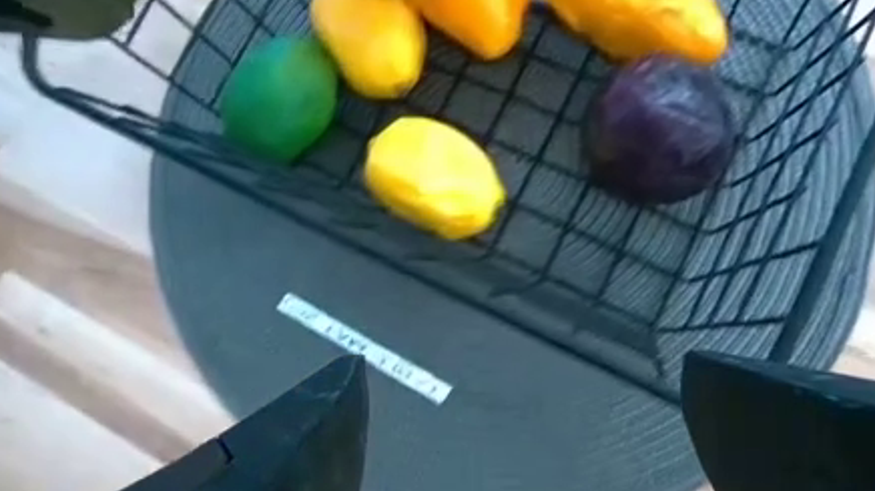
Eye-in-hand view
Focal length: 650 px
Prompt: Starting a slow downward pan at the top of the picture, which would a viewer see before the other: the round grey disc or the dark purple fruit at pixel (x=659, y=123)?
Response: The dark purple fruit

Prompt: If the image is turned a quarter turn clockwise, does the round grey disc end up lower or higher than the dark purple fruit at pixel (x=659, y=123)?
Response: Higher

Prompt: A pointer held at the dark purple fruit at pixel (x=659, y=123) should indicate the round grey disc. Which way in the image does it aim horizontally, left or right?
Response: Left

Prompt: Rotating the picture 90 degrees counterclockwise, which would sit farther right, the round grey disc or the dark purple fruit at pixel (x=659, y=123)?
Response: The round grey disc

